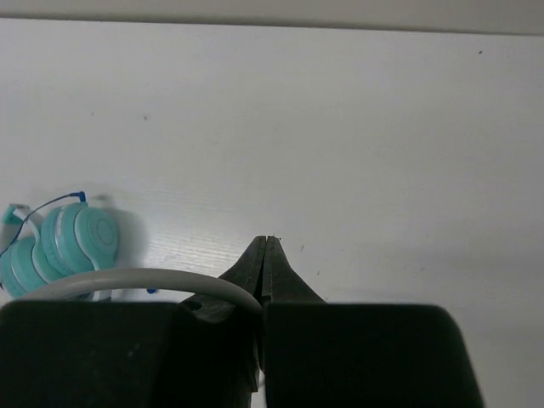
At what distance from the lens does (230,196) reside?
0.42 metres

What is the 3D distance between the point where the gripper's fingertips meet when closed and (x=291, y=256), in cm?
26.1

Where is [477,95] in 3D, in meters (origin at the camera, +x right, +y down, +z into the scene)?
(0.245, -0.131, 0.409)

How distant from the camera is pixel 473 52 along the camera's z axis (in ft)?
1.37

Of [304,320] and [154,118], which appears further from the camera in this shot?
[154,118]

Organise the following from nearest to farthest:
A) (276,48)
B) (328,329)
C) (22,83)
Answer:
1. (328,329)
2. (276,48)
3. (22,83)

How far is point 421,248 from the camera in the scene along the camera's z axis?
0.39m

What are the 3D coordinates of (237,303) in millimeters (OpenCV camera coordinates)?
(-10, 24, 77)

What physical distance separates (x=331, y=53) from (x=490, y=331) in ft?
1.27

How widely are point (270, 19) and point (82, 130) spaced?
30.2 centimetres

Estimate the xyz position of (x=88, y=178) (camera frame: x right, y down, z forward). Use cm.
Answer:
(-26.1, -3.2, 45.3)

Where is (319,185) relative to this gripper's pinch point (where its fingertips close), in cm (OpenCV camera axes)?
(5.5, -3.9, 26.5)

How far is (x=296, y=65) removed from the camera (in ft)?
1.45

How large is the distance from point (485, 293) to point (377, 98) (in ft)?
0.87

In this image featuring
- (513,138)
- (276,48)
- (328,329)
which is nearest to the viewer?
(328,329)

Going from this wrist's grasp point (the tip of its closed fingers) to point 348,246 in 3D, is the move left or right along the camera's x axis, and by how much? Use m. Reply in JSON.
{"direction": "right", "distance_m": 0.088}

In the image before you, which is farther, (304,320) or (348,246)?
(348,246)

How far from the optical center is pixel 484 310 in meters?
0.37

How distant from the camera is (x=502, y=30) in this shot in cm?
40.8

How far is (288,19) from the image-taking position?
44.1 centimetres

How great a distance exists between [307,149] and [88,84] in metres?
0.33

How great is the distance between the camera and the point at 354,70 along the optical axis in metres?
0.43

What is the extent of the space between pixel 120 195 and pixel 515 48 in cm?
54.1

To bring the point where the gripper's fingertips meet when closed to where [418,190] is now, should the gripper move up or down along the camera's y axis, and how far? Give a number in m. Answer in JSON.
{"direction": "up", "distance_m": 0.032}

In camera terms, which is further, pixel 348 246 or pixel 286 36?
pixel 286 36

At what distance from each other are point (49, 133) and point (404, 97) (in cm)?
48.9

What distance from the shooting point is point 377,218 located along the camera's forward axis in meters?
0.40
